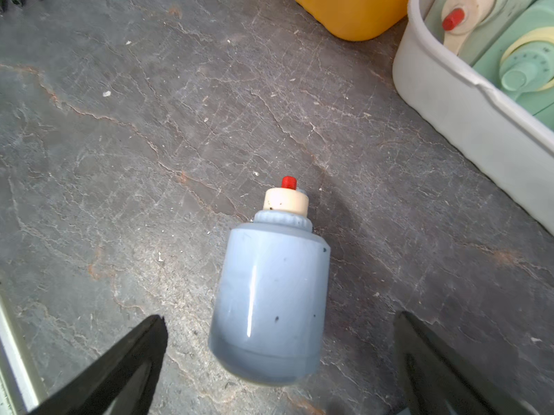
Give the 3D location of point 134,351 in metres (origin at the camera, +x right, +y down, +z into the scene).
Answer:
(-0.046, 0.043, 0.076)

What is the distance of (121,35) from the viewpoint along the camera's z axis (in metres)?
0.245

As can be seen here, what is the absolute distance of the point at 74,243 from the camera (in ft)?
0.658

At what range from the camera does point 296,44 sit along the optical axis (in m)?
0.233

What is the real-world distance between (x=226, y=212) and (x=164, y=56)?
17.1 centimetres

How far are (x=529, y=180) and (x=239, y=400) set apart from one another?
25.2 centimetres

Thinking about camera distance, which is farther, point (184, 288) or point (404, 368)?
point (184, 288)

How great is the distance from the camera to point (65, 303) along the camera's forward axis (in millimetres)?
191

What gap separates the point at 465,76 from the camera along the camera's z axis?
0.149m

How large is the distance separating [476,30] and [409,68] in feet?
0.162

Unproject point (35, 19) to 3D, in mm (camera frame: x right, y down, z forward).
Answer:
(-272, -197, 255)

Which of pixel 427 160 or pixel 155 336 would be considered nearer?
pixel 155 336

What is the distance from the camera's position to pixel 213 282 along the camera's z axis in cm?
18.9

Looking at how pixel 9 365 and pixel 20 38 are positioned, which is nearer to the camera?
pixel 9 365

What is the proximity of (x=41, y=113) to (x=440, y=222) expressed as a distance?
1.260 feet

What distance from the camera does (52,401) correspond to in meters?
0.058

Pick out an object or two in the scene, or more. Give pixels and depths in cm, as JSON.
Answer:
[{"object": "round blue sharpener", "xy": [270, 294], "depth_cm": 10.2}]

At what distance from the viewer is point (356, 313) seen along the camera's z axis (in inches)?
7.06
